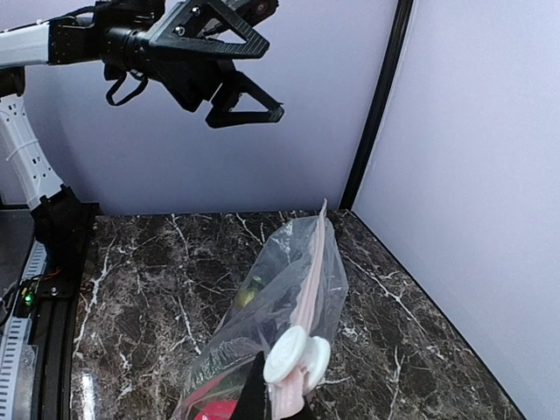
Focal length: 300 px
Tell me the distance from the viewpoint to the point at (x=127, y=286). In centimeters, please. Roughly 47.9 centimeters
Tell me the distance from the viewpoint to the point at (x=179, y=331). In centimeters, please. Roughly 43.1 centimeters
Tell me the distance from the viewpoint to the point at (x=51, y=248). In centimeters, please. Roughly 42.5 centimeters
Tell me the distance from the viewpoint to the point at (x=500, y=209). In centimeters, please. Roughly 46.8 centimeters
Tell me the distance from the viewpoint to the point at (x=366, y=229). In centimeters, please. Roughly 80.8 centimeters
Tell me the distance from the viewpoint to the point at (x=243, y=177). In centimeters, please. Roughly 77.0 centimeters
